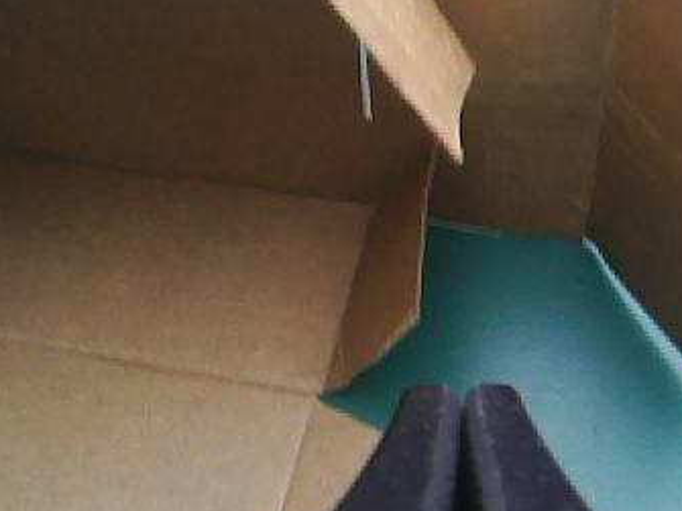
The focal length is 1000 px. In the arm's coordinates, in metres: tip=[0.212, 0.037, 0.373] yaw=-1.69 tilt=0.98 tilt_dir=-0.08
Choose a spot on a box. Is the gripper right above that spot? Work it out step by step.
Box: at (9, 393)
Where the gripper would land: below the image
Offset right in the image ≈ -0.192 m
Offset up in the image ≈ 0.125 m
Image right, in the arm's axes = (cos(yaw), sin(yaw)) = (cos(-1.69), sin(-1.69)) = (-0.119, -0.993)
Image up, in the arm's axes = (-sin(yaw), cos(yaw)) = (0.993, -0.119)
Move = offset right · image right + offset up · image up = -0.192 · (-0.119, -0.993) + 0.125 · (0.993, -0.119) = (0.147, 0.176) m
Target = tip + move = (0.212, 0.037) + (0.147, 0.176) = (0.359, 0.213) m
Length of the move = √(0.147² + 0.176²) = 0.229 m
Lined up (within 0.02 m)? 0.229 ≥ 0.02, so no
